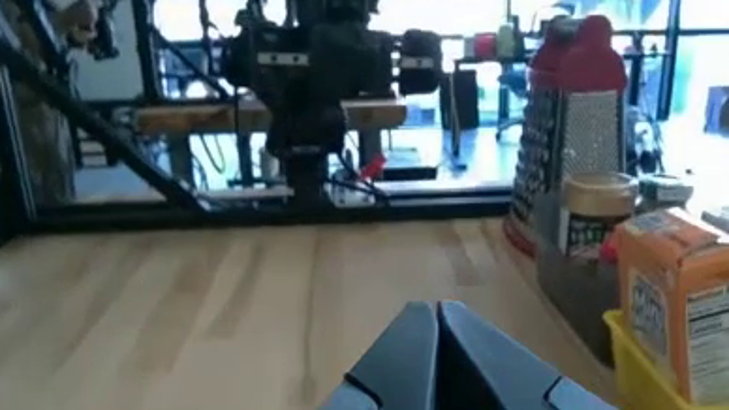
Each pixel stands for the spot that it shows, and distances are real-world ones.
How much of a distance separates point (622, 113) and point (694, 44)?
13.151 ft

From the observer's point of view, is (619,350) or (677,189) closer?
(619,350)

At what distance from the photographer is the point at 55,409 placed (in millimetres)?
413

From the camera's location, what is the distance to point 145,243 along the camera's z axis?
0.73 metres

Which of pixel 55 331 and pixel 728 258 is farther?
pixel 55 331

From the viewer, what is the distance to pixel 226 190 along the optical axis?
846mm

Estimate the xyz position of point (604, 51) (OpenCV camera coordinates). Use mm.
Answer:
(229, -146, 580)

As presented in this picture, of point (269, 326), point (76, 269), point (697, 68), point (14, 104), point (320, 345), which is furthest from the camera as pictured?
point (697, 68)

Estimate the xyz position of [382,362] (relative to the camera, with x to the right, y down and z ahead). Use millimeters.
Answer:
(2, 20, 79)

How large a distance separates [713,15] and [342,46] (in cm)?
418.3

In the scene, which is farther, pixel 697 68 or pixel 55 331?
pixel 697 68

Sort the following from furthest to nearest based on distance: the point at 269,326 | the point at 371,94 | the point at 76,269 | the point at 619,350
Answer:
the point at 76,269 > the point at 371,94 > the point at 269,326 > the point at 619,350

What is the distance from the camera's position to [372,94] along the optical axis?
0.56 metres

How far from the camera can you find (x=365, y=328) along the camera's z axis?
508mm

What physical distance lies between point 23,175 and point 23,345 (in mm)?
314

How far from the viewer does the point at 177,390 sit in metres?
0.43

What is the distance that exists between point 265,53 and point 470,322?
0.52 m

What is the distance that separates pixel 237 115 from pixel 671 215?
5.093 feet

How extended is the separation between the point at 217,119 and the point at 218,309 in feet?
4.24

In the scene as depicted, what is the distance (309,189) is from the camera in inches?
30.44

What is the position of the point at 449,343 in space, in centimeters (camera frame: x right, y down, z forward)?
(1.3, 2.0, 8.8)

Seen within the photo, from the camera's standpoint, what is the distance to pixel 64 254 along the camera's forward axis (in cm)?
70.3

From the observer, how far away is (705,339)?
29.7 cm
